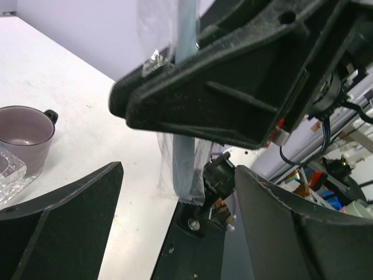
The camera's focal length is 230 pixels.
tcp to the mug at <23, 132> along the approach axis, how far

18.6 cm from the fingertips.

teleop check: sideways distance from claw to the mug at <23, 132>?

It's 28.8 cm left.

